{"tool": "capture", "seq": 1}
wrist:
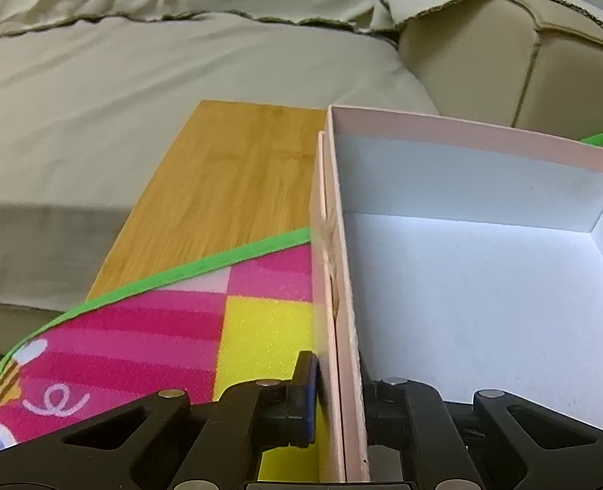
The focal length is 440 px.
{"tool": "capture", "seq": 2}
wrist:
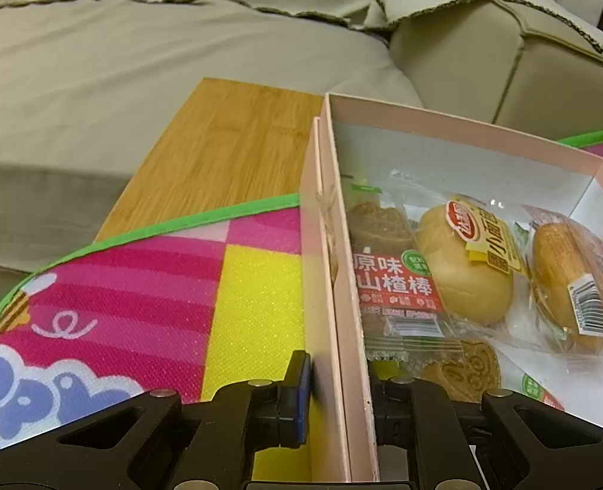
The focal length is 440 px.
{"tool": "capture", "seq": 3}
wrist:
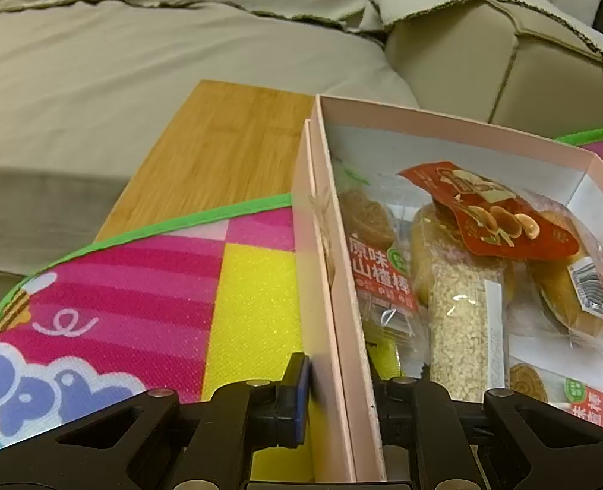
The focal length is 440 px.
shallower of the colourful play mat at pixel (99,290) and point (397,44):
The colourful play mat at pixel (99,290).
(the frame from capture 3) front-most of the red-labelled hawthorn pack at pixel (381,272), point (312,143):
The red-labelled hawthorn pack at pixel (381,272).
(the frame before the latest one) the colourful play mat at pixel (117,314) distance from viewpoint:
17.5 centimetres.
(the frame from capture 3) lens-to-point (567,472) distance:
5.5 centimetres.
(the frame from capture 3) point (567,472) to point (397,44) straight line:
76.2 centimetres.
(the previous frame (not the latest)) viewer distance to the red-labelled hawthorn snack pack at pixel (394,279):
17.2 centimetres.
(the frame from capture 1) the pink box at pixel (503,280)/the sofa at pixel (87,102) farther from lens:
The sofa.
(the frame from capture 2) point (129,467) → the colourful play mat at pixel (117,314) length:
12.3 centimetres.
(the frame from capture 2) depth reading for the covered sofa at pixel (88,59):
52.8 centimetres.
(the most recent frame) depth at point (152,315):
17.9 centimetres.
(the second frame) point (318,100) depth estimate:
38.6 centimetres.
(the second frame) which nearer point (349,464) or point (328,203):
Point (349,464).
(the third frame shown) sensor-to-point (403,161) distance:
24.2 centimetres.
